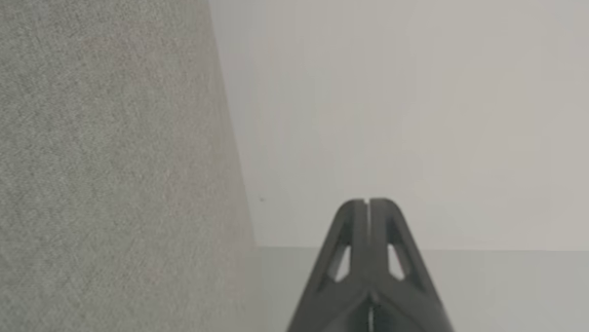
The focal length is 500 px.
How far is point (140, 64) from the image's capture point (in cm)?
27.7

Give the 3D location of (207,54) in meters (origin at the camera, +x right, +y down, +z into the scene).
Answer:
(-0.064, -0.085, 0.400)

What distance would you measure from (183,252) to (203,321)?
6.2cm

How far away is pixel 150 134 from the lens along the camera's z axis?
0.950ft

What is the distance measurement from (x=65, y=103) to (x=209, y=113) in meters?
0.183

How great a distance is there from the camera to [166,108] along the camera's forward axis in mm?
311

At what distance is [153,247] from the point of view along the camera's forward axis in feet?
0.945

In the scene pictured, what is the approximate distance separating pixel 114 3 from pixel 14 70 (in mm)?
80

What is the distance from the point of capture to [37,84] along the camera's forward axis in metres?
0.199

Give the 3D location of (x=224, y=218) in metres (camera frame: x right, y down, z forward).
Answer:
(-0.054, 0.042, 0.419)

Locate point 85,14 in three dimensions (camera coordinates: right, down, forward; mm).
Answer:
(-88, -65, 230)

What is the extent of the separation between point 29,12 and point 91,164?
66 mm

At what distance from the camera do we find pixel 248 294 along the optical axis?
18.98 inches

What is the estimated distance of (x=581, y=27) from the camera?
464mm

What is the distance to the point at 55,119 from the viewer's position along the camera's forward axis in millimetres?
210

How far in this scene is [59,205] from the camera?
211 mm
